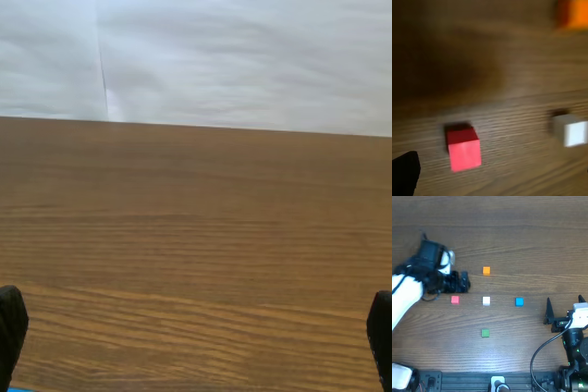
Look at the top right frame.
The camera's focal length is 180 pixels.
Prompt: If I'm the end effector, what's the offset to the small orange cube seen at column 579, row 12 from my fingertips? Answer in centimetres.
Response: 6.1 to the right, then 7.3 up, then 10.5 forward

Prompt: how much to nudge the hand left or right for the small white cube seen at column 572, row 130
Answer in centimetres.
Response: 6.5 to the right

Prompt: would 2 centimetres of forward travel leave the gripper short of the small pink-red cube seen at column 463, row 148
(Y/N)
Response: Y

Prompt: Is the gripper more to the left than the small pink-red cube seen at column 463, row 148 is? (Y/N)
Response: N

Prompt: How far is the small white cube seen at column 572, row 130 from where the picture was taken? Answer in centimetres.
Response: 17.6

